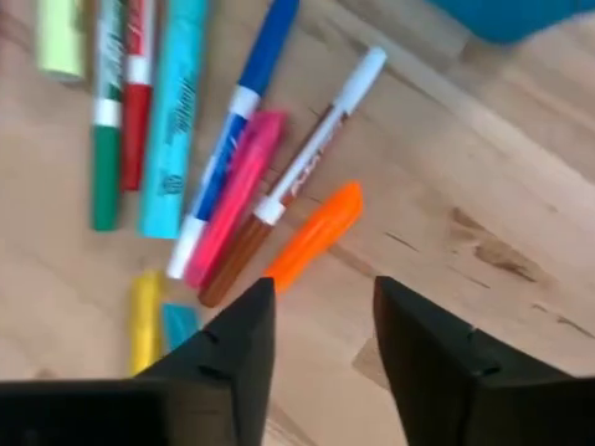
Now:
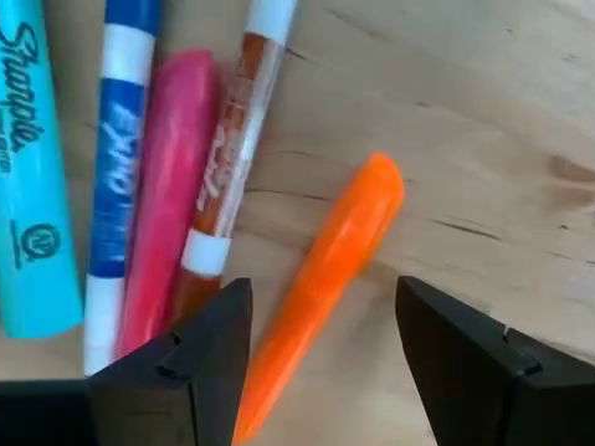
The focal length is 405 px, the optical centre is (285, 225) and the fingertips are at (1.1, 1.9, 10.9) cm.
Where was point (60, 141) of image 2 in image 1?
[195, 136]
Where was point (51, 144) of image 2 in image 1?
[191, 137]
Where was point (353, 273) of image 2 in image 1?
[323, 249]
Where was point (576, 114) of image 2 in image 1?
[471, 187]
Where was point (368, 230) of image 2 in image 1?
[337, 224]
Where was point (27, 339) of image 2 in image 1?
[150, 236]
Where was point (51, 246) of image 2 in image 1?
[176, 189]
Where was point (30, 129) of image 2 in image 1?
[185, 125]
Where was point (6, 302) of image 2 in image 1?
[145, 213]
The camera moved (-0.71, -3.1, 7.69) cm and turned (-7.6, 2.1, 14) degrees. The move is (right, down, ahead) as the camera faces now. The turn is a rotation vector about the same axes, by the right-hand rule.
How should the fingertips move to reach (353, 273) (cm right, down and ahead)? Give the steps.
In image 1: (323, 249)
Lens distortion: small
Corrected for the turn = (323, 249) rotated by (7.6, -2.1, -14) degrees = (306, 188)
Shift in y = 188 - 273 = -85 px
Pixels from centre = 188 - 225 = -37 px
Depth = (focal length * move down - pixels from centre * move ahead) / shift = (405 * (-3.1) - (-37) * 7.69) / (-85) = (-1255.5 - (-284.53)) / (-85) = -970.97 / (-85) = 11.4 cm
Right of the camera = (x - centre x) * depth / focal length = (353 - 285) * 11.4 / 405 = 1.9 cm
Down from the camera = (y - centre y) * depth / focal length = (273 - 225) * 11.4 / 405 = 1.4 cm
From the fingertips = (right, down, depth) - fingertips = (1.9, 1.4, 11.4) - (1.1, 1.9, 10.9) = (0.8, -0.5, 0.5) cm
Between the fingers? maybe
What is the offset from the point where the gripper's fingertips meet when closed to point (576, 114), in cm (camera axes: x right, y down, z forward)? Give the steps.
In image 1: (471, 187)
Lens distortion: small
Corrected for the turn = (471, 187) rotated by (7.6, -2.1, -14) degrees = (437, 90)
Shift in x = 437 - 576 = -139 px
Pixels from centre = 437 - 285 = 152 px
Depth = (focal length * move right - pixels from centre * move ahead) / shift = (405 * (-0.71) - 152 * 7.69) / (-139) = (-287.55 - 1168.88) / (-139) = -1456.43 / (-139) = 10.5 cm
Right of the camera: about 7.7 cm
Down from the camera: about -2.9 cm
From the fingertips = (right, down, depth) - fingertips = (7.7, -2.9, 10.5) - (1.1, 1.9, 10.9) = (6.6, -4.8, -0.4) cm
Between the fingers? no
